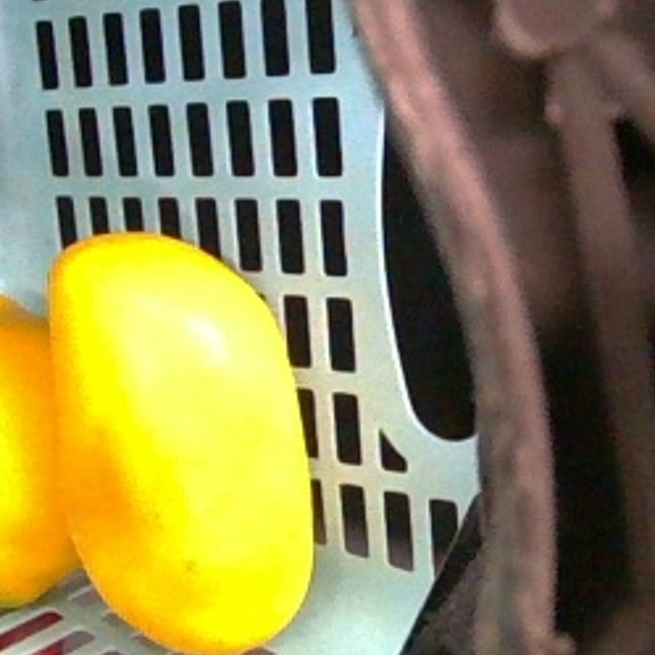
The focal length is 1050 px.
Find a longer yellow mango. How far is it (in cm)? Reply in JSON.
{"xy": [182, 456], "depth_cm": 25.8}
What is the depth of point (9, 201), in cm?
32.2
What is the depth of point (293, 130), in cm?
26.7
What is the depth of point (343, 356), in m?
0.27
